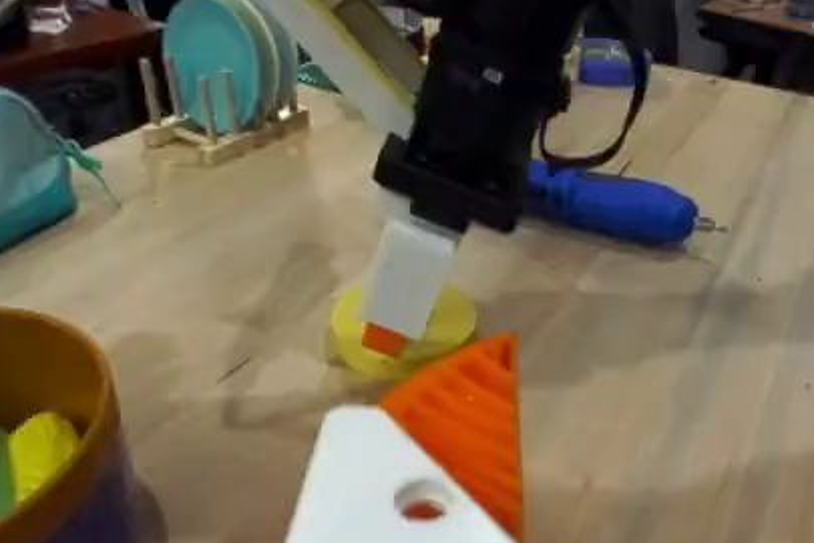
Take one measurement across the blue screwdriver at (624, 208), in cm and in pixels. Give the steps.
Physical size: about 4.5 cm
Endpoints: (619, 237), (631, 178)
Size in the image = sqrt((631 - 619)^2 + (237 - 178)^2) = 60 px
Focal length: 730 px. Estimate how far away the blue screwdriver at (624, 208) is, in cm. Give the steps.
Depth = focal length * physical size / size in the image = 730 * 4.5 / 60 = 54.8 cm
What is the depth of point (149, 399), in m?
0.400
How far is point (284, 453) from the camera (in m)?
0.374
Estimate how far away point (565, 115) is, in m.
0.781
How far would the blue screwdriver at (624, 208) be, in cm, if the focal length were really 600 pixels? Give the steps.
Depth = focal length * physical size / size in the image = 600 * 4.5 / 60 = 45.0 cm
